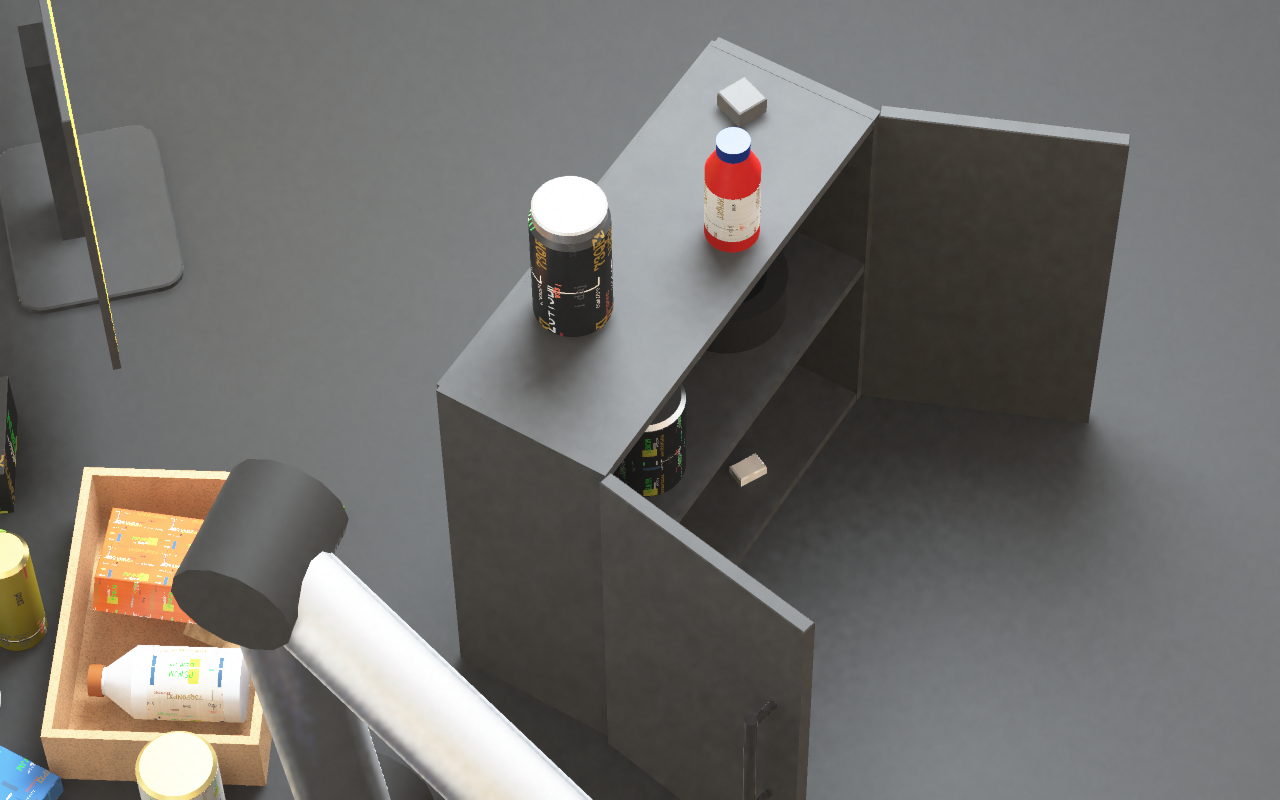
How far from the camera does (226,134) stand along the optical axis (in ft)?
13.015

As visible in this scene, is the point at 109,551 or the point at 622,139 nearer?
the point at 109,551

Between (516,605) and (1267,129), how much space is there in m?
1.036

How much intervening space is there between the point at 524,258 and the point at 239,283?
0.956 feet

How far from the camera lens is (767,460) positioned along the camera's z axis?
370.2 cm

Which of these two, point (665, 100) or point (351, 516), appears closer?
point (665, 100)

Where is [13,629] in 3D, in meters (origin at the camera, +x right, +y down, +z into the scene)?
(-0.590, 0.216, 3.561)

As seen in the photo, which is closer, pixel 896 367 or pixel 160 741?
pixel 160 741

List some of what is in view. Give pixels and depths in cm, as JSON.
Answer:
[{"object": "monitor", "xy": [54, 210], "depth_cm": 389.7}]

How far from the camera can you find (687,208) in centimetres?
335.0

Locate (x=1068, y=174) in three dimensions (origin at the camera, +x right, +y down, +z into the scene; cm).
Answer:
(38.9, -20.5, 343.3)

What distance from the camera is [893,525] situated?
367.1 cm

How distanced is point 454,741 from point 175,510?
2.595 feet

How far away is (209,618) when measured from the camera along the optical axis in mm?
2978

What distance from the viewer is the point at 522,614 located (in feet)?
11.324

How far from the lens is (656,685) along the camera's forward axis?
11.040ft

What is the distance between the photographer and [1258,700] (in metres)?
3.551

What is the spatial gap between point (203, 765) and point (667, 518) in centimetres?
53.0
